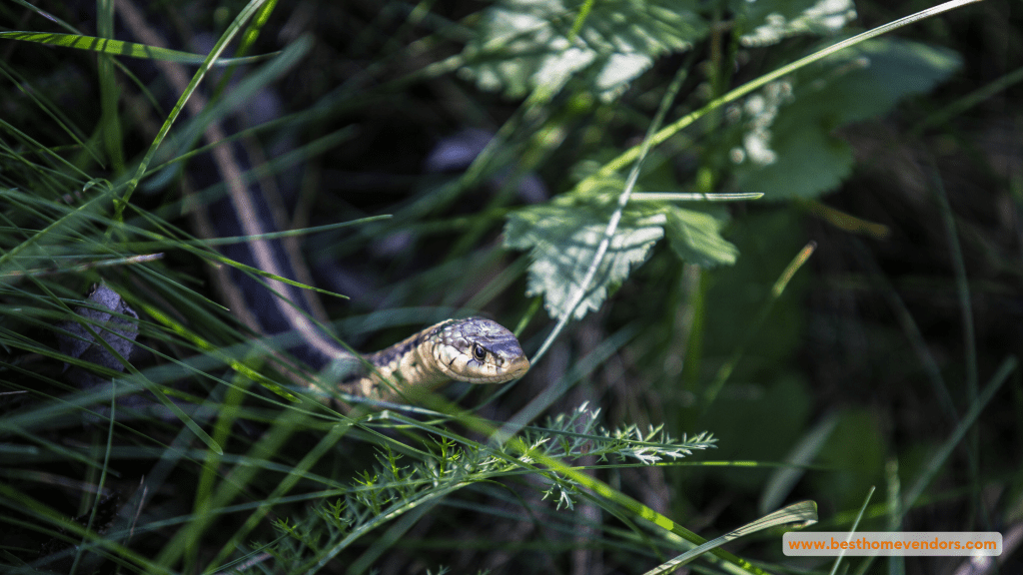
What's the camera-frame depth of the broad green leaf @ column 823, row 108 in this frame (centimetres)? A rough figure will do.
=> 15 cm.
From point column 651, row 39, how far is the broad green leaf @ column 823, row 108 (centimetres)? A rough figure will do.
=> 4 cm.
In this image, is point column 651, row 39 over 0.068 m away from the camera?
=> Yes.
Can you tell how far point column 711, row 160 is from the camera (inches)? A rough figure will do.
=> 6 in.
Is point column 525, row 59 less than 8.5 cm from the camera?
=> No.
